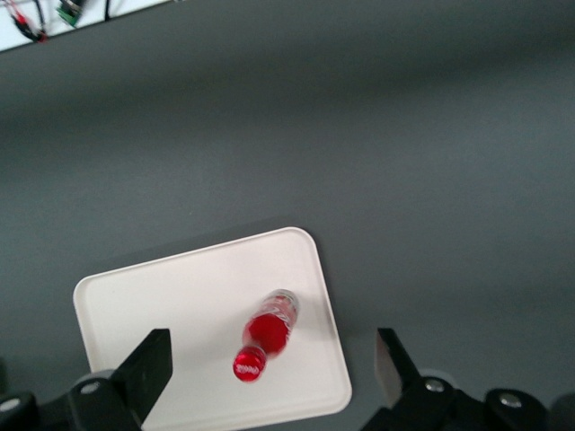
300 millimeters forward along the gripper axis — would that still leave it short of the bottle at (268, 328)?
no
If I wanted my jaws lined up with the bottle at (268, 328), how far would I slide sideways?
0.016 meters left
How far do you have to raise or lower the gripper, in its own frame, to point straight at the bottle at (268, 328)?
0.089 meters down
